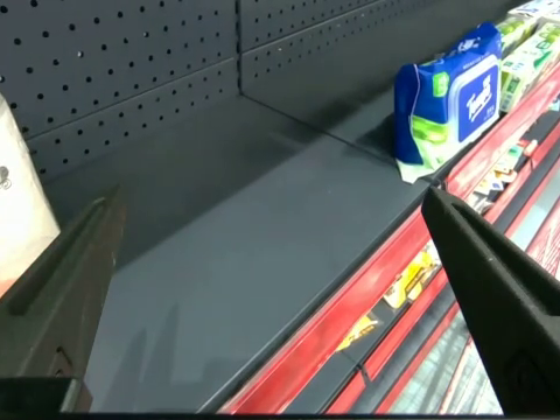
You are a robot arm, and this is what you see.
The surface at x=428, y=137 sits 40.2 cm from the camera.
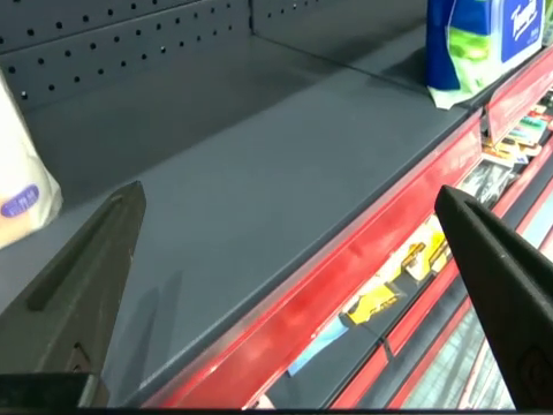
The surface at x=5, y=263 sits 21.9 cm from the camera.
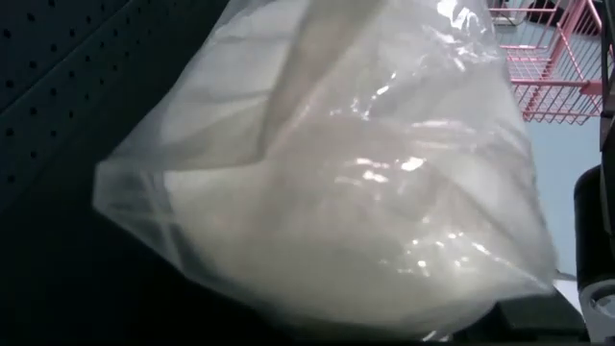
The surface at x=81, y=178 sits 28.3 cm from the camera.
